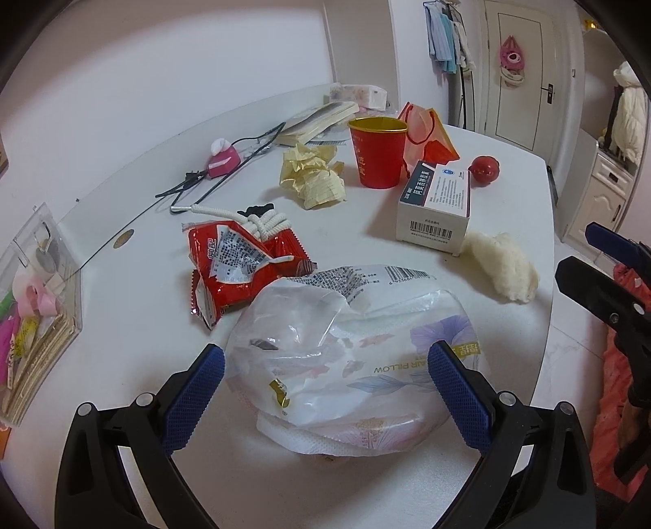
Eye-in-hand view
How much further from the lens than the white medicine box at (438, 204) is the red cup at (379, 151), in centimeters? 6.4 centimetres.
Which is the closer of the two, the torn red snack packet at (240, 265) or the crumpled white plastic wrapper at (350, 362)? The crumpled white plastic wrapper.
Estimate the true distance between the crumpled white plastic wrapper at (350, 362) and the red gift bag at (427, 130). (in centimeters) Close to 31.4 centimetres.
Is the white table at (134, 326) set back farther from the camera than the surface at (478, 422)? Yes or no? yes
